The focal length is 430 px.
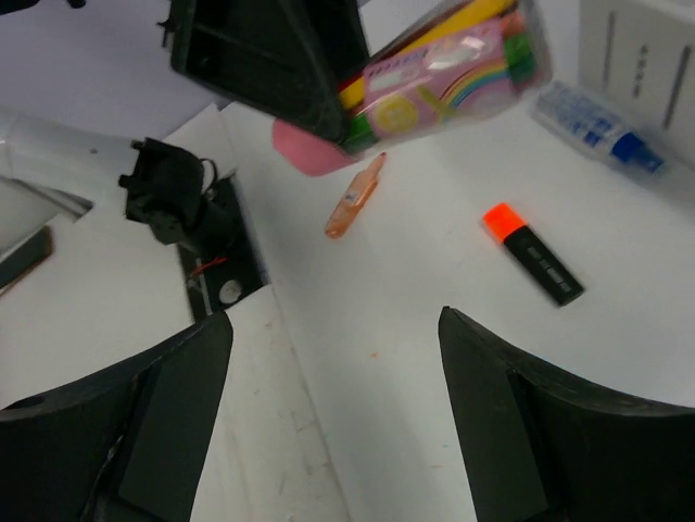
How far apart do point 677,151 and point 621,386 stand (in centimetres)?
19.0

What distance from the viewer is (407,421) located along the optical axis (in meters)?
0.354

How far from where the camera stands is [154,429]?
90 millimetres

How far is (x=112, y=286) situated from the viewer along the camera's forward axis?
0.628 m

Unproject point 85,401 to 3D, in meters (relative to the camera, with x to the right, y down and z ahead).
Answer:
(-0.045, 0.023, 0.072)

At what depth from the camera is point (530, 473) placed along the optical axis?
7.5 cm

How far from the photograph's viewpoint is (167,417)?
9.6cm

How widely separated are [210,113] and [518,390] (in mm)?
729

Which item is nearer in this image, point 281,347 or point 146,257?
point 281,347

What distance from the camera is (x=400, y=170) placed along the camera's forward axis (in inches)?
18.59

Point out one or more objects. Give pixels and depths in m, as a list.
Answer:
- tube (434,76): 0.155 m

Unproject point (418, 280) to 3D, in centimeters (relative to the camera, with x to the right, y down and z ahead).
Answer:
(6.5, 1.5, 40.5)

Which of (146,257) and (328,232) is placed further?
(146,257)

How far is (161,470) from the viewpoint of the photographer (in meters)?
0.093

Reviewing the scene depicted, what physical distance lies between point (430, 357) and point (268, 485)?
187 mm

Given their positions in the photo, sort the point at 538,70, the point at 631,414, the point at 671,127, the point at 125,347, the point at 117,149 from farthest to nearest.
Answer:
1. the point at 125,347
2. the point at 117,149
3. the point at 671,127
4. the point at 538,70
5. the point at 631,414

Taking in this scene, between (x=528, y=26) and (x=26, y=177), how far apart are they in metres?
0.445

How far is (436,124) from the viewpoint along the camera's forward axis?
172 millimetres
